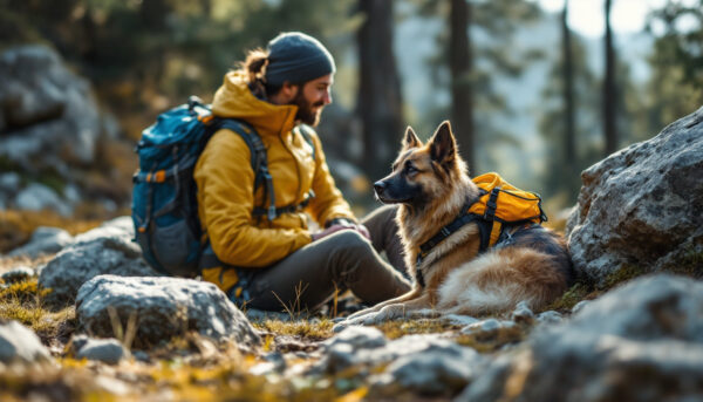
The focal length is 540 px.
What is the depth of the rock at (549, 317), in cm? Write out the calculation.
Opposite edges: (536, 318), (563, 315)
True size ~ 17.2 cm
Size in pixels = sqrt((563 - 536)**2 + (318 - 315)**2) = 27 px
Depth = focal length * true size / size in pixels = 540 * 17.2 / 27 = 344.0 cm
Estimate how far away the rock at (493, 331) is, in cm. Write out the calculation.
Opposite edges: (460, 331), (519, 327)
True size ~ 33.0 cm
Size in pixels = sqrt((519 - 460)**2 + (331 - 327)**2) = 59 px
Depth = focal length * true size / size in pixels = 540 * 33.0 / 59 = 302.0 cm
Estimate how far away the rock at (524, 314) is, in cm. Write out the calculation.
Opposite edges: (510, 314), (534, 314)
True size ~ 14.3 cm
Size in pixels = 534 - 510 = 24 px
Depth = focal length * true size / size in pixels = 540 * 14.3 / 24 = 321.8 cm
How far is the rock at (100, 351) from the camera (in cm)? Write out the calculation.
Opposite edges: (82, 345), (130, 355)
True size ~ 24.9 cm
Size in pixels = sqrt((130 - 82)**2 + (355 - 345)**2) = 49 px
Depth = focal length * true size / size in pixels = 540 * 24.9 / 49 = 274.4 cm
